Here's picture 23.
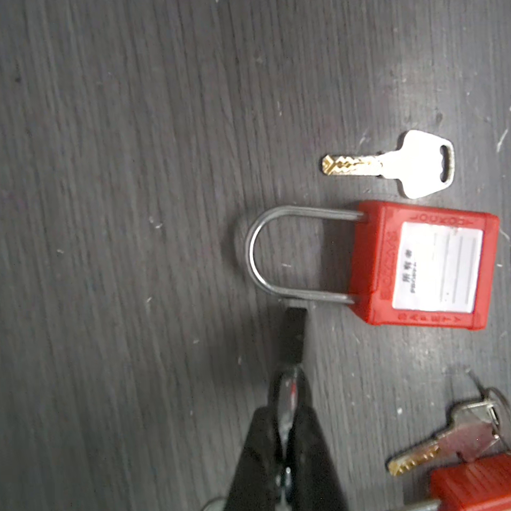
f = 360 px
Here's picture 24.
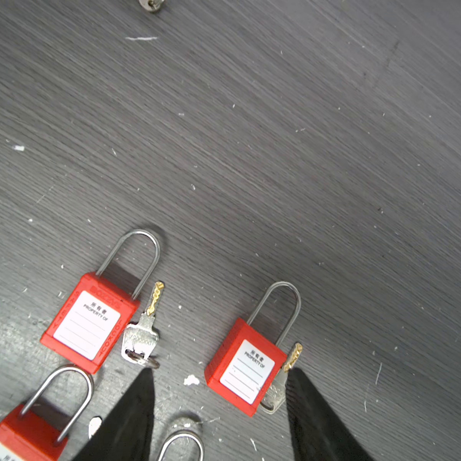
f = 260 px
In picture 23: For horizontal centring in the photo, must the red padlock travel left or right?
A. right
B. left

B

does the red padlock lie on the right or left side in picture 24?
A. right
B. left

B

